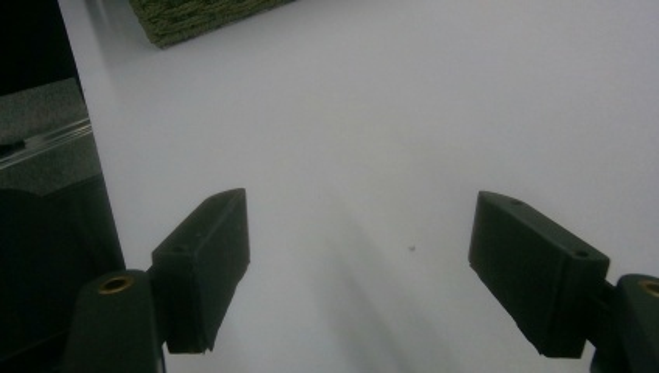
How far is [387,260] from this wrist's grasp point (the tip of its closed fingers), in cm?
7.9

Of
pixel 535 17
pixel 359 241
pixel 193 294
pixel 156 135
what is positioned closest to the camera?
pixel 193 294

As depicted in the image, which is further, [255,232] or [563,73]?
[563,73]

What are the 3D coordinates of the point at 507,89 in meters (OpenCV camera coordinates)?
(0.132, -0.072, 0.249)

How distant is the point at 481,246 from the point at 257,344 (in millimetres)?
117

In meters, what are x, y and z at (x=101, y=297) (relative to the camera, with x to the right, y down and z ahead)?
(-0.042, 0.021, 0.062)

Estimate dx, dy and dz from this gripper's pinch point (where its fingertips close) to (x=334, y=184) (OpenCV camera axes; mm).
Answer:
(-5, -8, 98)

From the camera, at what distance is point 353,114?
243 mm

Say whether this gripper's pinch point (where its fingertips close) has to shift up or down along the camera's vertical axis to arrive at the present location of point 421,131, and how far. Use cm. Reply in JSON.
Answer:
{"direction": "up", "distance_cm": 4.4}

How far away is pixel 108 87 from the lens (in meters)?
0.272

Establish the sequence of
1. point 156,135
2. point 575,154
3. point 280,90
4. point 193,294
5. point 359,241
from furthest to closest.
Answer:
point 280,90 → point 156,135 → point 575,154 → point 359,241 → point 193,294

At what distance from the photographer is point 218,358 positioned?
0.158m

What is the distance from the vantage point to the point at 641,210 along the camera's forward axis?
18.7 cm

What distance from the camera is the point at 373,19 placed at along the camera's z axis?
0.310m

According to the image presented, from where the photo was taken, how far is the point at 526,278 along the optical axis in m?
0.078

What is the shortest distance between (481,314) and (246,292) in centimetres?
11.7

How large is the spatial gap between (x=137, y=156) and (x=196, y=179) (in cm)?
5.0

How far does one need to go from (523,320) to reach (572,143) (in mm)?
187

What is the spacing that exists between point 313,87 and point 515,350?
210 mm

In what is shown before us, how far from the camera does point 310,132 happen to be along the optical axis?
0.236m

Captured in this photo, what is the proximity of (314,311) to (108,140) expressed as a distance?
192mm

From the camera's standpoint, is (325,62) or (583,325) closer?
(583,325)

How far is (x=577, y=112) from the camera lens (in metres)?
0.231

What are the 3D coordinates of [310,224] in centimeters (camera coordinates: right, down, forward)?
(-1.1, 2.2, 19.5)

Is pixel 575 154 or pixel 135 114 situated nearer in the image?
pixel 575 154

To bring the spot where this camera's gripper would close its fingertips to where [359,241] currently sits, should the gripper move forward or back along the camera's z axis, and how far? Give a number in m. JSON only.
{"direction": "forward", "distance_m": 0.076}

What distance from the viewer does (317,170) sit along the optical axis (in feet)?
0.712
